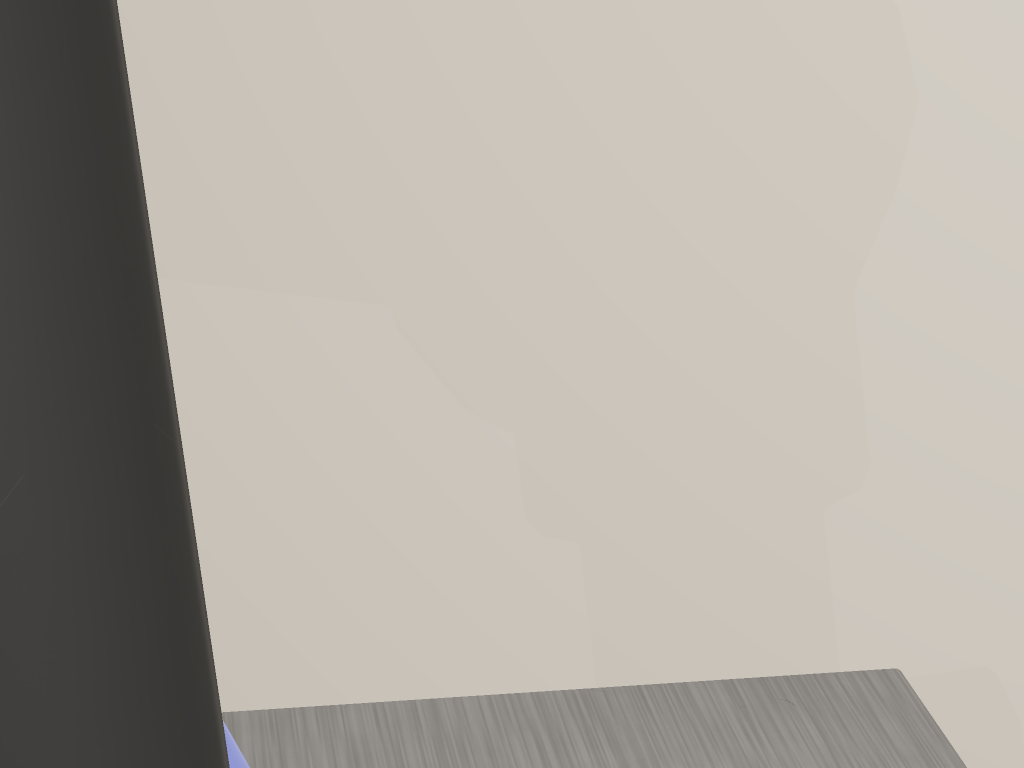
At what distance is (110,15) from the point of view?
1.507 feet

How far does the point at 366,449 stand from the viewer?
110.89 inches

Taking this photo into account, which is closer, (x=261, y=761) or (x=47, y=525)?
(x=47, y=525)

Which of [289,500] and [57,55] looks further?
[289,500]

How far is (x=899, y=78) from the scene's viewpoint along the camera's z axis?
8.371 feet

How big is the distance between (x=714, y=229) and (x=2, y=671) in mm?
2209

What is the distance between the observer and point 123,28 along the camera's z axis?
9.079 ft

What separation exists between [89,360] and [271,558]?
2.439m

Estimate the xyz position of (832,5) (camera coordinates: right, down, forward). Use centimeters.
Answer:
(28.7, -33.9, 255.1)

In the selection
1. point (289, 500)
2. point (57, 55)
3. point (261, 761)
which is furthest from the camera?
point (289, 500)

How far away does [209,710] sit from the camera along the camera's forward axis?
491mm

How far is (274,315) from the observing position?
2.805 m

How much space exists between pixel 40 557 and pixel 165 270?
7.841 ft

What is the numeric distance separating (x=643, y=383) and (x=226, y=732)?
2.119 meters

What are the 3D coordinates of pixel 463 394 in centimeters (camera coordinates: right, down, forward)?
(-4.7, 1.0, 276.8)

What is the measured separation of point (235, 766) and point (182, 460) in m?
0.123

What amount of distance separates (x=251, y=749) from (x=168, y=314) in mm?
1956

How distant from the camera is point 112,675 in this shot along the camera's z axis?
1.537 ft

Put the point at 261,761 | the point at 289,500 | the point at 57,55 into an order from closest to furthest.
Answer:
the point at 57,55 → the point at 261,761 → the point at 289,500

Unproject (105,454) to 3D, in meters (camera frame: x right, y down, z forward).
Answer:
(-0.066, 0.011, 0.462)

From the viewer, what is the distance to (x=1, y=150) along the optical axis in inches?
17.36

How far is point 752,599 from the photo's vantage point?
8.980ft
